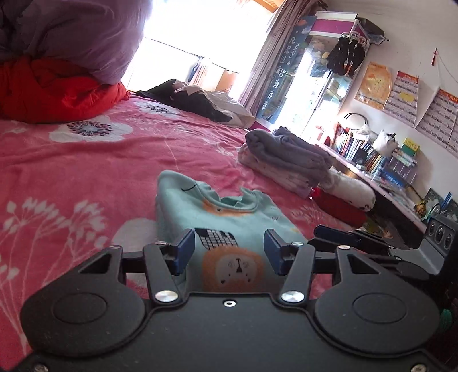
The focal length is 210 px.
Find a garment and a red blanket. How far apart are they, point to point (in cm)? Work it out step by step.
Garment: pixel (293, 181), depth ≈ 59.0 cm
Red blanket: pixel (64, 94), depth ≈ 34.7 cm
Difference across the image ≈ 59.5 cm
Depth difference = 59.0 − 34.7 = 24.3 cm
Total distance = √(difference across the image² + depth difference²) = √(59.5² + 24.3²) = 64.3 cm
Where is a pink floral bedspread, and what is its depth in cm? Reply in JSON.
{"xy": [78, 185], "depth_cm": 24.4}
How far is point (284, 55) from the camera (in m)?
2.050
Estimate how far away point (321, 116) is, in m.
1.805
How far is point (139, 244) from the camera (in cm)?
22.6
